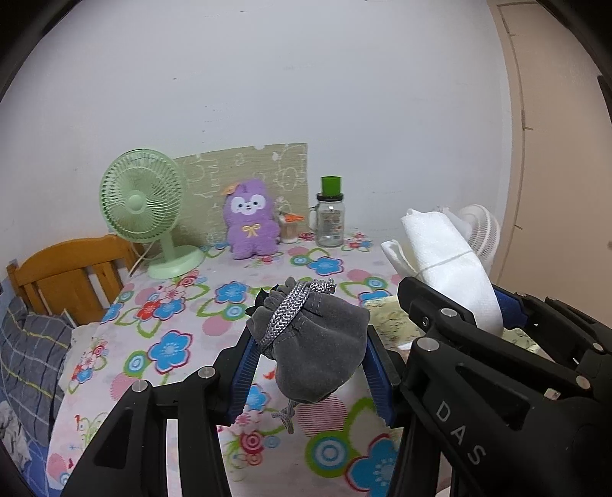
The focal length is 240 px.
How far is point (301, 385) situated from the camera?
0.278 feet

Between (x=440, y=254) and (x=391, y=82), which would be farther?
(x=391, y=82)

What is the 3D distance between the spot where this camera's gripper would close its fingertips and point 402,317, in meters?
0.190

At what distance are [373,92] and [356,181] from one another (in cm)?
32.0

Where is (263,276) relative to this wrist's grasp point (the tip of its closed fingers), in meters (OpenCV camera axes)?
(-0.098, -0.014, 0.384)

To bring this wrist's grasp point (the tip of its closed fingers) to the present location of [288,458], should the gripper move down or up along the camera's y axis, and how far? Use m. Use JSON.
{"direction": "down", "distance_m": 0.164}

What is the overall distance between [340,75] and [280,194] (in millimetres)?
436

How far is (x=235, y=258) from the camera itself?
59.4 centimetres

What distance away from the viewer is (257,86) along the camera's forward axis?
0.515 metres

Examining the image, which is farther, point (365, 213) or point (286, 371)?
point (365, 213)

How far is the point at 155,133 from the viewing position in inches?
19.46

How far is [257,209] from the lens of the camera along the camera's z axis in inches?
23.18

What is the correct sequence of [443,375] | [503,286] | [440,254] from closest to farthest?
[443,375], [440,254], [503,286]

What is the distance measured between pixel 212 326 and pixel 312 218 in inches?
18.89

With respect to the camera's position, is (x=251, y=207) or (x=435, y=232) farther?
(x=251, y=207)

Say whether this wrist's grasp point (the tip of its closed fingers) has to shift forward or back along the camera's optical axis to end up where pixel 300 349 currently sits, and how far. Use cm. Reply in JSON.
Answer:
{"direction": "back", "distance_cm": 4.0}

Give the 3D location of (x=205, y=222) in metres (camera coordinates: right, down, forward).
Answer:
(-0.314, -0.137, 0.664)

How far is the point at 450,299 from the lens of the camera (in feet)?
0.299

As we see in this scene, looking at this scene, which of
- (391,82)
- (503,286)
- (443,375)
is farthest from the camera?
(503,286)

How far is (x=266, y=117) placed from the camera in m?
0.568

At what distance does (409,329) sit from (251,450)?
0.812 ft

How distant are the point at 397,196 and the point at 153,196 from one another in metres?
0.753

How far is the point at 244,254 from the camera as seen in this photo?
58.6cm

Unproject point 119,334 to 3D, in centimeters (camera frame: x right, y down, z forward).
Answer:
(-36.5, 13.0, 33.3)

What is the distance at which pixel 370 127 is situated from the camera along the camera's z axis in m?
0.642

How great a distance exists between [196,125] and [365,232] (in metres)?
0.655

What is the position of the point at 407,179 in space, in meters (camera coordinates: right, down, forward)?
(0.358, -0.316, 0.753)
